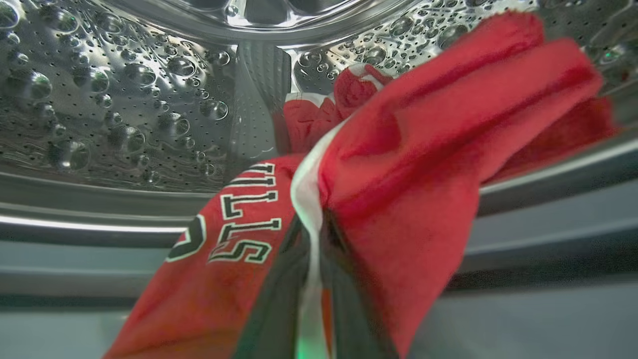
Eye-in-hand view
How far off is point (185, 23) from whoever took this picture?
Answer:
The camera is 0.264m from point (185, 23).
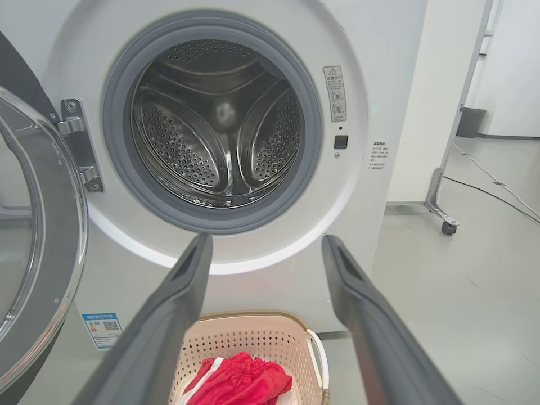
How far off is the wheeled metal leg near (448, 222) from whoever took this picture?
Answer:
The camera is 1.120m from the wheeled metal leg near (448, 222).
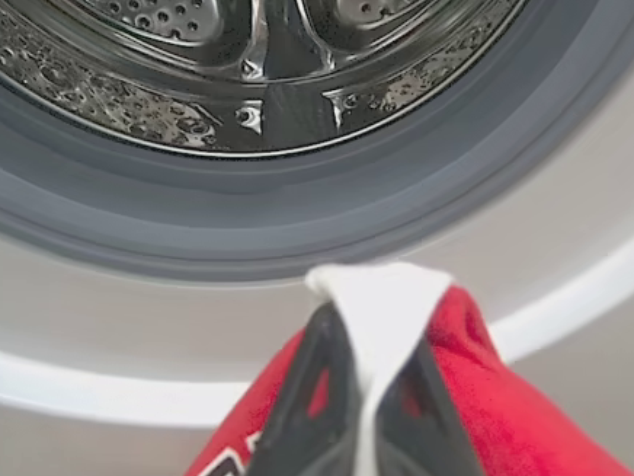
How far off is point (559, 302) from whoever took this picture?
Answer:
The camera is 0.290m from point (559, 302).
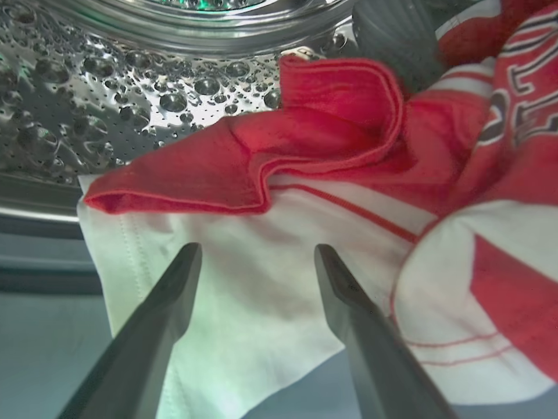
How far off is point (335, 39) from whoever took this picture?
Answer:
The camera is 0.300m from point (335, 39).
